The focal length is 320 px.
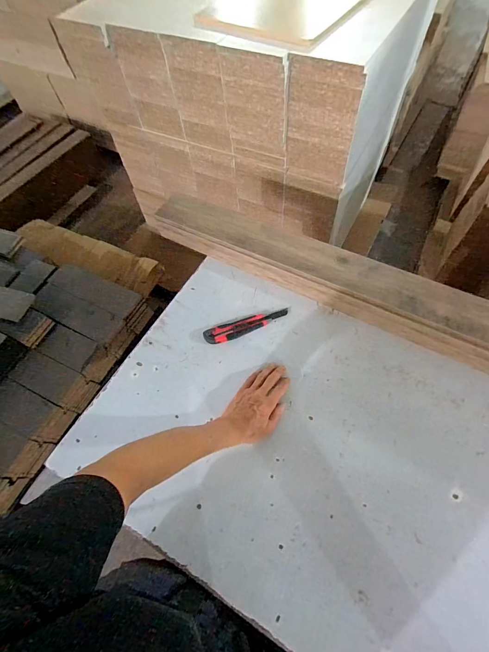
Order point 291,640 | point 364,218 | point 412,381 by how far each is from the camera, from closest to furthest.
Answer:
point 291,640
point 412,381
point 364,218

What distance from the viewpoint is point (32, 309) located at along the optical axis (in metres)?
1.131

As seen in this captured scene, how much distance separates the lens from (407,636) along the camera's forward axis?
1.535 feet

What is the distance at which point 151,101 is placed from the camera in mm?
1162

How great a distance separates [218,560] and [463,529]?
0.399 m

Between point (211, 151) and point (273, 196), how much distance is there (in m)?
0.281

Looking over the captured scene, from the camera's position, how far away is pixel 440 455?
578 millimetres

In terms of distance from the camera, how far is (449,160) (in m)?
1.886

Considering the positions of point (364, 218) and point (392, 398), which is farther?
point (364, 218)

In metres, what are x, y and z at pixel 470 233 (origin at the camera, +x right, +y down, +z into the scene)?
(0.906, -0.371, 1.299)

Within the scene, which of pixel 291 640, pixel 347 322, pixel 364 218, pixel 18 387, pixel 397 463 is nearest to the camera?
pixel 291 640

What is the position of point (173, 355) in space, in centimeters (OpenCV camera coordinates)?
(-15.2, 6.3, 69.3)

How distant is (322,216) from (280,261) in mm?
541

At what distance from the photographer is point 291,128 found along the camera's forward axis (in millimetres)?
945

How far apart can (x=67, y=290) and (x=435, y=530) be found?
1253mm

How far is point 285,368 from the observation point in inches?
26.30

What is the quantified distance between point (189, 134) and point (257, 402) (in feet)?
3.410

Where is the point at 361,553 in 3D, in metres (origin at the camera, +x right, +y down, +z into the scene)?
(0.186, 0.362, 0.515)

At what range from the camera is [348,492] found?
1.815 feet

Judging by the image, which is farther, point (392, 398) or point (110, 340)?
point (110, 340)

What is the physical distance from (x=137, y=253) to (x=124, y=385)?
1194 mm

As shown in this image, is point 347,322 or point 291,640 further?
point 347,322

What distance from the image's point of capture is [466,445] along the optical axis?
584 mm
